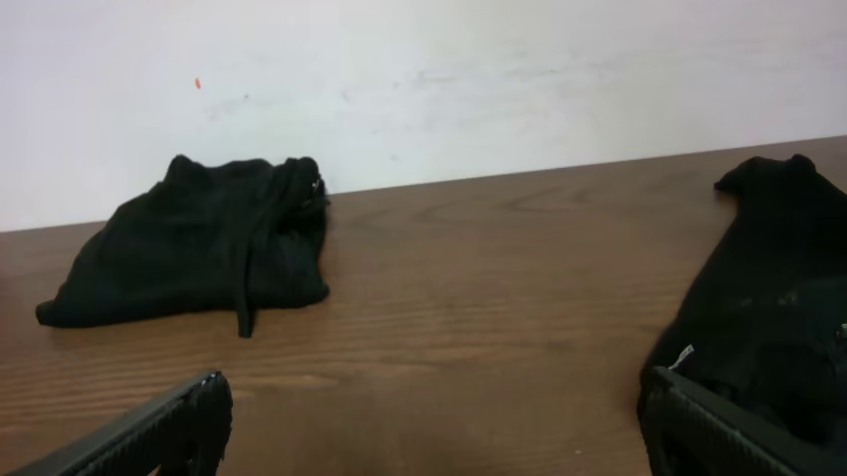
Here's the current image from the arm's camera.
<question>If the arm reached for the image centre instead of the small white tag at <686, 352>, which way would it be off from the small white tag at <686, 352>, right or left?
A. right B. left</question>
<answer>B. left</answer>
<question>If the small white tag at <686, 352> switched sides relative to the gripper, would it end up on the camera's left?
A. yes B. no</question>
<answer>A. yes</answer>
